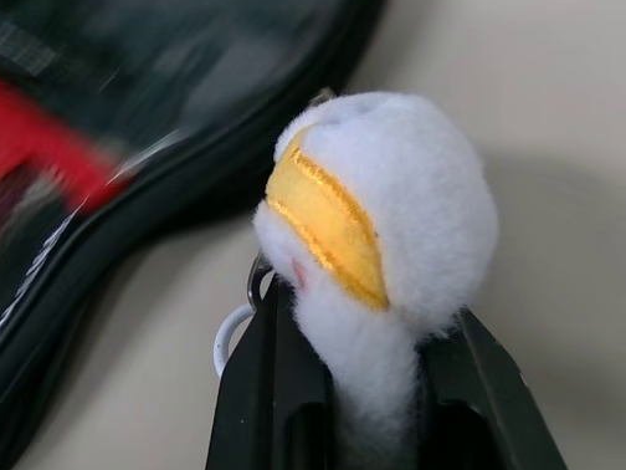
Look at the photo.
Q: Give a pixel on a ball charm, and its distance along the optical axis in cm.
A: 376,218, 6.2 centimeters
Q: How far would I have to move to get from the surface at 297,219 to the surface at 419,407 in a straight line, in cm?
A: 3.0 centimeters
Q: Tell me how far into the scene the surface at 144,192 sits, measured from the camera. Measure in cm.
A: 12.0 centimeters
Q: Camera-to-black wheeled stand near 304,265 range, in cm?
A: Can't see any black wheeled stand
